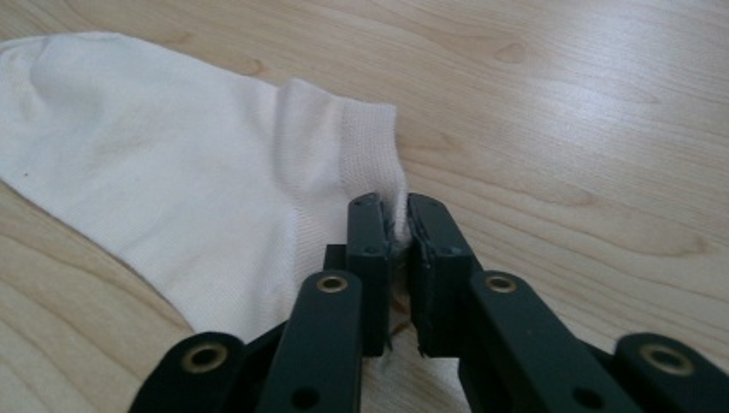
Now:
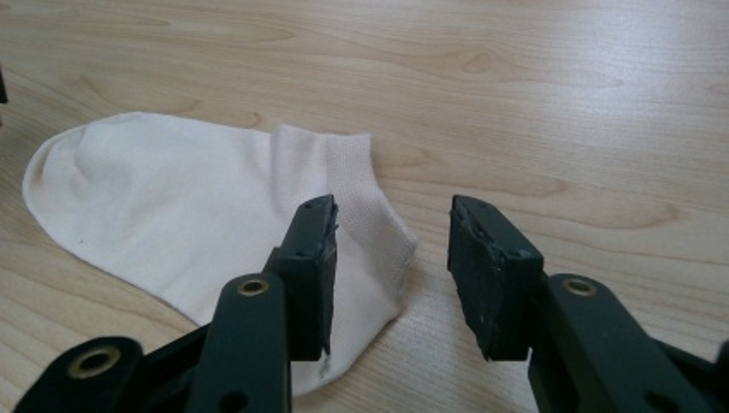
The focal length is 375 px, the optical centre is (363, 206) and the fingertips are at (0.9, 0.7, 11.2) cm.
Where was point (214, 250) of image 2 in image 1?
[195, 211]
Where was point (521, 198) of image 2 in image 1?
[546, 205]
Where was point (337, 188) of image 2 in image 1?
[352, 162]
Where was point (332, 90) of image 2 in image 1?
[349, 51]
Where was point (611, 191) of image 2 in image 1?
[640, 213]
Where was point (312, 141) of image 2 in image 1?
[327, 104]
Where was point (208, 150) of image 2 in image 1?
[200, 93]
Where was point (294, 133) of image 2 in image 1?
[308, 91]
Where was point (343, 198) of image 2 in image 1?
[357, 175]
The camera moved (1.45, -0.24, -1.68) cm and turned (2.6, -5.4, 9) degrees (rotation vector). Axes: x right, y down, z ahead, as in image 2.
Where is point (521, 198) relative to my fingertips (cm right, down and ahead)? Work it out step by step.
In image 1: (546, 205)
Lens distortion: small
With the camera's turn undone = (546, 205) rotated by (-2.6, 5.4, -9) degrees = (590, 189)
Parallax in x = 590 - 521 = 69 px
Pixels from centre = 590 - 363 = 227 px
Depth = (focal length × move right - pixels from centre × move ahead) / parallax = (375 × 1.45 - 227 × (-1.68)) / 69 = (543.75 - (-381.36)) / 69 = 925.11 / 69 = 13.4 cm
Right of the camera = (x - centre x) × depth / focal length = (521 - 363) × 13.4 / 375 = 5.6 cm
Down from the camera = (y - centre y) × depth / focal length = (198 - 206) × 13.4 / 375 = -0.3 cm
From the fingertips = (right, down, depth) - fingertips = (5.6, -0.3, 13.4) - (0.9, 0.7, 11.2) = (4.7, -1.0, 2.2) cm
If I closed now, would that point be between the fingertips? no
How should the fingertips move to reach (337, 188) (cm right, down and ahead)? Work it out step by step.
In image 1: (352, 162)
Lens distortion: small
With the camera's turn undone = (352, 162) rotated by (-2.6, 5.4, -9) degrees = (382, 179)
Parallax in x = 382 - 337 = 45 px
Pixels from centre = 382 - 363 = 19 px
Depth = (focal length × move right - pixels from centre × move ahead) / parallax = (375 × 1.45 - 19 × (-1.68)) / 45 = (543.75 - (-31.92)) / 45 = 575.67 / 45 = 12.8 cm
Right of the camera = (x - centre x) × depth / focal length = (337 - 363) × 12.8 / 375 = -0.9 cm
Down from the camera = (y - centre y) × depth / focal length = (188 - 206) × 12.8 / 375 = -0.6 cm
From the fingertips = (right, down, depth) - fingertips = (-0.9, -0.6, 12.8) - (0.9, 0.7, 11.2) = (-1.8, -1.3, 1.6) cm
If I closed now, would that point be between the fingertips? no
